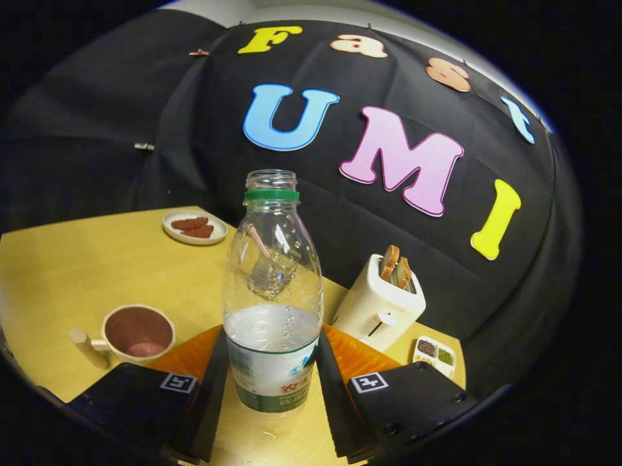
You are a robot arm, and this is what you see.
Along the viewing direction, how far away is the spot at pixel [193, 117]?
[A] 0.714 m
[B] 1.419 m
A
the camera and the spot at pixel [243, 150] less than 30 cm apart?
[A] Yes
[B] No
B
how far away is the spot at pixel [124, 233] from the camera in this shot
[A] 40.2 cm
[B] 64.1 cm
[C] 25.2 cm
A
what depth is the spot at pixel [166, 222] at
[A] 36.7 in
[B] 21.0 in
B
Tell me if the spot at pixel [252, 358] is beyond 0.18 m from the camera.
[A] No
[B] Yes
A
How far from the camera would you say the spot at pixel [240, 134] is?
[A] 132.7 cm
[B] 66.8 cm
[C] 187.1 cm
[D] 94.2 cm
B
